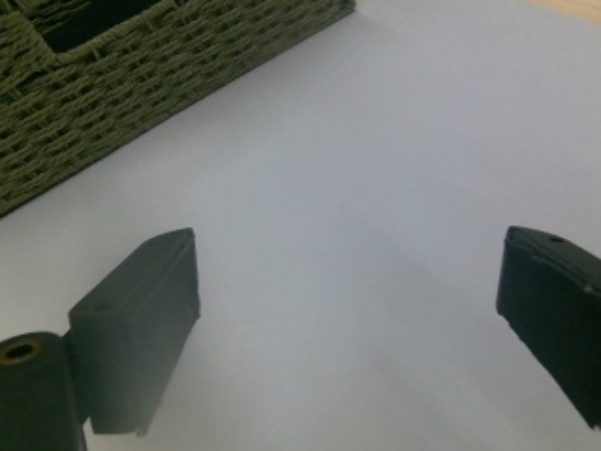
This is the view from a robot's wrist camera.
3D dist the spot at (x=222, y=371) to the spot at (x=521, y=307) - 6 in.
d(the spot at (x=207, y=361), the spot at (x=139, y=215)) - 5 in.
the spot at (x=333, y=94) z distance from camera - 12 in.
